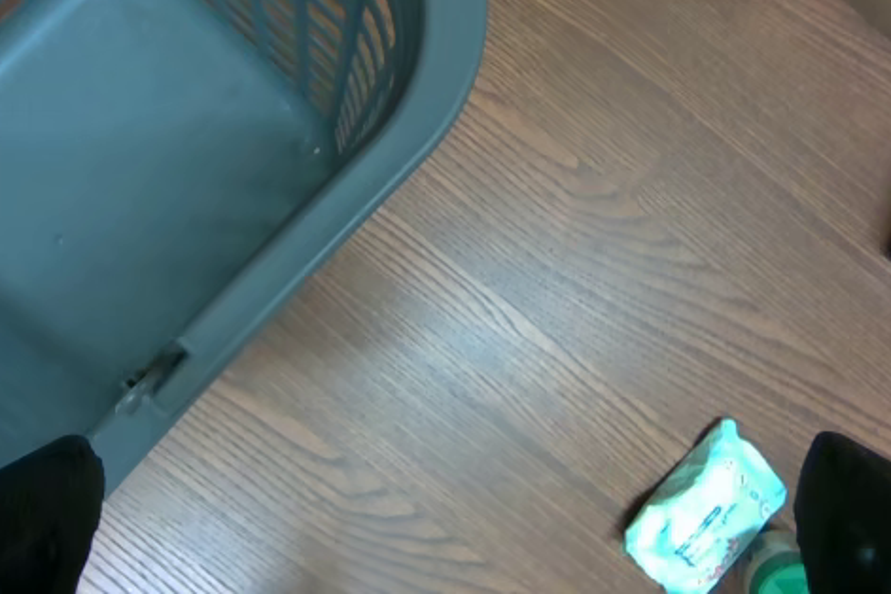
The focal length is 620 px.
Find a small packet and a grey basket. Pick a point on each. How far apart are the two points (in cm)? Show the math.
Small packet: at (704, 515), depth ≈ 44.6 cm
Grey basket: at (142, 91), depth ≈ 43.6 cm
Offset in the image plane ≈ 50.9 cm
Depth offset = 44.6 − 43.6 = 1.0 cm
Straight-line distance = √(offset in the image plane² + depth offset²) = √(50.9² + 1.0²) = 50.9 cm
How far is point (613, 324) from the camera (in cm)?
47.4
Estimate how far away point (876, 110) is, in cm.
51.1
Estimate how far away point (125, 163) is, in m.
0.432
